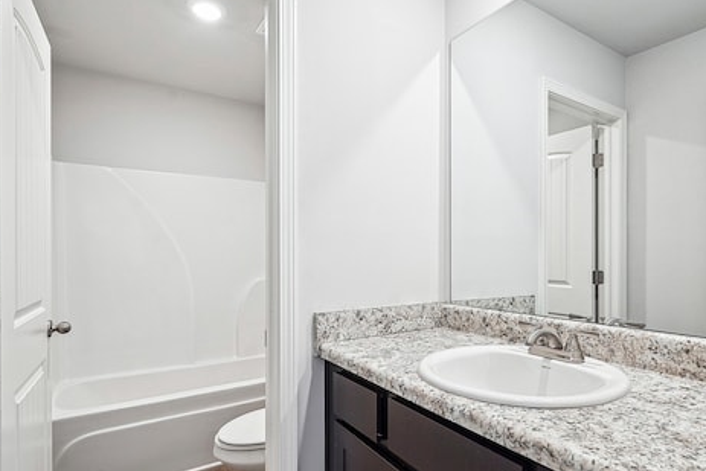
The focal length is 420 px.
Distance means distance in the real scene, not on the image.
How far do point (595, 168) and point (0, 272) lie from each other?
1572mm

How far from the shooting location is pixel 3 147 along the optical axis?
108 centimetres

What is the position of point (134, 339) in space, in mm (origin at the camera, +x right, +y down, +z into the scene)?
(-1394, 682, 2826)

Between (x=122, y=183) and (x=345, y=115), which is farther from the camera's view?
(x=122, y=183)

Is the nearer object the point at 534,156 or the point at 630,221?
the point at 630,221

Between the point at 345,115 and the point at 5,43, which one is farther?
the point at 345,115

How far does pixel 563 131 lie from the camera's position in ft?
4.24

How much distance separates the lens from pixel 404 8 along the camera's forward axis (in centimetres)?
162

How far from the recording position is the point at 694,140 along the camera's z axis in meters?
0.96

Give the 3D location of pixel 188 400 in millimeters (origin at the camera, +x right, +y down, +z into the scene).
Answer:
(-898, 919, 2366)

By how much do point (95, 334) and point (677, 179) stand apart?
10.0 ft

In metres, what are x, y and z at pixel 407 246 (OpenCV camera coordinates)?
(0.21, 0.04, 1.57)

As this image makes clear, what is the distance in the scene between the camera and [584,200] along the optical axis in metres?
1.23

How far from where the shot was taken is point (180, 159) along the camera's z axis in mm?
3070

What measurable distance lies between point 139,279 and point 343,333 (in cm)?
200

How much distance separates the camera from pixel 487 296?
154cm

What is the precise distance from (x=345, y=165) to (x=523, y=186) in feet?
2.12

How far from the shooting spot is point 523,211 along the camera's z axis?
1475 millimetres

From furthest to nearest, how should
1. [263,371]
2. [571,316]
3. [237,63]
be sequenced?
[263,371] > [237,63] > [571,316]

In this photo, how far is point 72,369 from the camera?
2.64m

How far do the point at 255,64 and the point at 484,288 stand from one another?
1.96m

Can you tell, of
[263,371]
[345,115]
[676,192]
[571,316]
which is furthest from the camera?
[263,371]

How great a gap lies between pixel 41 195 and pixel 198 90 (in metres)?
1.82
